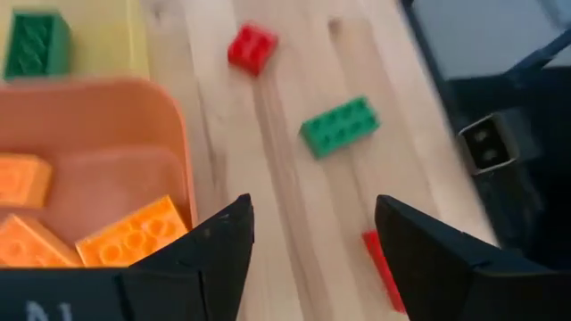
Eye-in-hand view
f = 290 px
Input: Would it be a mistake to describe the green block at pixel (348,123) as being to the left of the red block at pixel (251,50) in this photo? Format: JSON
Output: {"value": "yes"}
Input: Which gripper side, left or right, should face away from the red block at pixel (251,50) for a sideways push, as the camera sees it? Format: JSON
Output: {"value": "right"}
